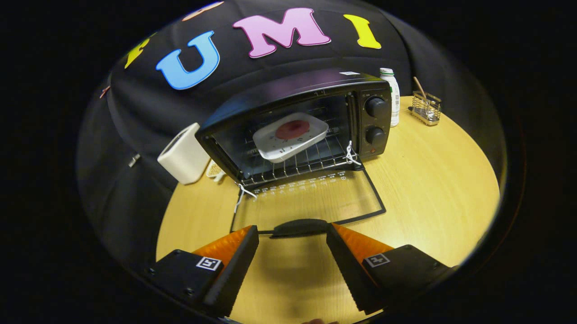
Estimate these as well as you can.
**Tell me: the spot at pixel (278,103) or the white box near (182,155), which is nearer the camera?**
the spot at pixel (278,103)

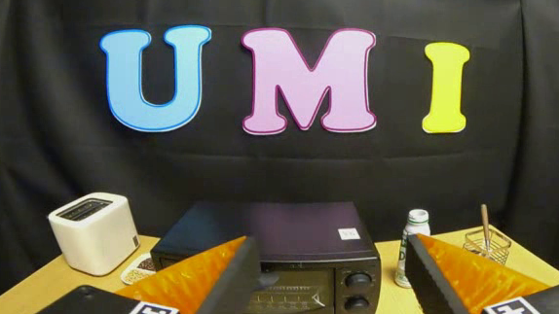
**Tell me: the spot at pixel (397,76) or the spot at pixel (110,218), which is nearer the camera?**
the spot at pixel (110,218)

